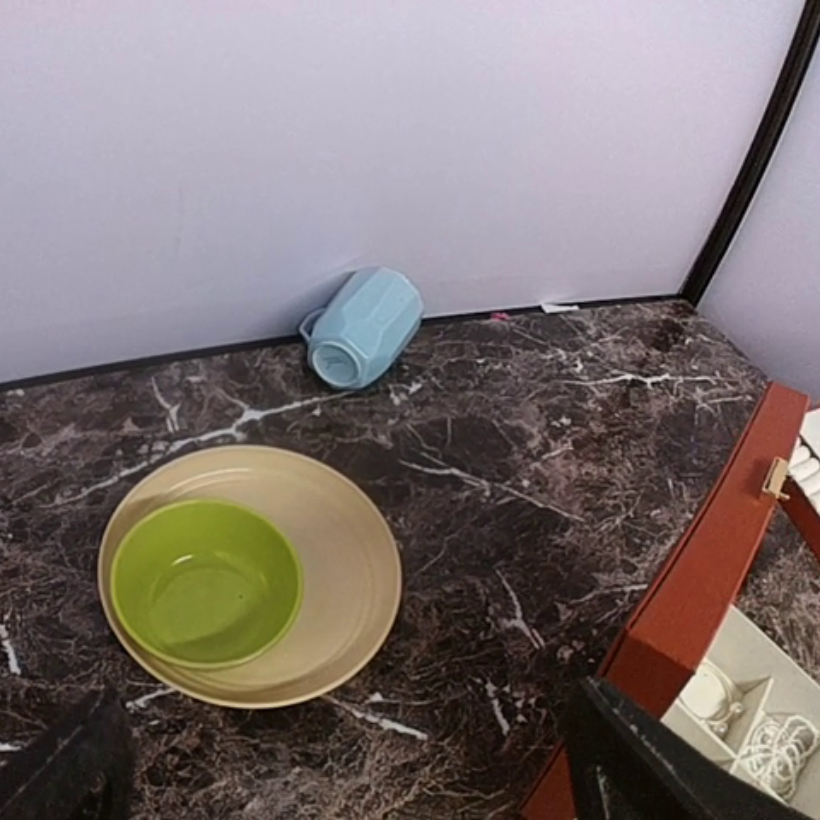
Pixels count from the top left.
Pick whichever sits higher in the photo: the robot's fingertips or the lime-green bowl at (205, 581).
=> The lime-green bowl at (205, 581)
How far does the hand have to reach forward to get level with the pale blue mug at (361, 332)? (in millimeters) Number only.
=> 418
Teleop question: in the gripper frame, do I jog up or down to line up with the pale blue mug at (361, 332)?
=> down
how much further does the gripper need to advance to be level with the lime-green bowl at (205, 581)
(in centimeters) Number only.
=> 22.4
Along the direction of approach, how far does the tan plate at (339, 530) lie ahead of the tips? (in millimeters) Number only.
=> 283
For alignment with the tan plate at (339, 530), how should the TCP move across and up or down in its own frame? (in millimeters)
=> left by 3; down by 159
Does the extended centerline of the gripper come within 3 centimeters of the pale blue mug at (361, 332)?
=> Nope
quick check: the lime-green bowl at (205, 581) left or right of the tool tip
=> left
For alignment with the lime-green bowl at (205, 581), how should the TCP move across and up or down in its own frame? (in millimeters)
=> left by 89; down by 160
